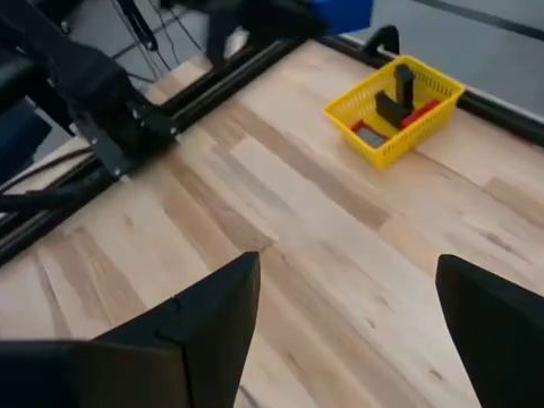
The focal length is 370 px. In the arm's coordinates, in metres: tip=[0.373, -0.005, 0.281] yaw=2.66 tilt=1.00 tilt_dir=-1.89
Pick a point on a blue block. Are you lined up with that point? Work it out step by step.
Blue block: at (343, 18)
Going straight down, the gripper lands at: (398, 403)
Error right in the picture ≈ -0.003 m
Error up in the picture ≈ 0.297 m
Picture right, in the arm's axes = (cos(yaw), sin(yaw)) = (cos(2.66), sin(2.66)) = (-0.886, 0.463)
Picture up, in the arm's axes = (-sin(yaw), cos(yaw)) = (-0.463, -0.886)
Move = error right × picture right + error up × picture up = -0.003 × (-0.886, 0.463) + 0.297 × (-0.463, -0.886) = (-0.135, -0.265) m
Target = tip + move = (0.373, -0.005) + (-0.135, -0.265) = (0.238, -0.270) m
Distance to move = √((-0.135)² + (-0.265)²) = 0.297 m
Lined up (within 0.02 m)? 0.297 ≥ 0.02, so no
